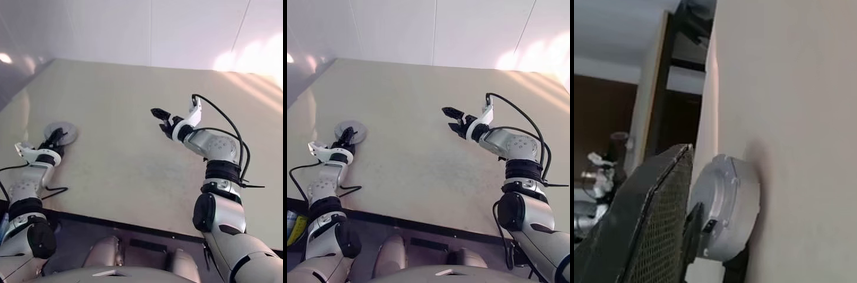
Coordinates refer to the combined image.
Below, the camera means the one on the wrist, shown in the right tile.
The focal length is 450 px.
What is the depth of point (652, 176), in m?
0.088
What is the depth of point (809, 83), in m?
0.396
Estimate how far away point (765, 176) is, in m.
0.447
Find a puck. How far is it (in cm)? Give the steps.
Pixel: (724, 206)
Edge pixels: (712, 259), (735, 157)
Span in the image = sqrt((735 - 712)^2 + (259 - 157)^2) = 105 px
Physical span: about 9.8 cm
Depth = focal length * physical span / span in the image = 450 * 9.8 / 105 = 42.0 cm
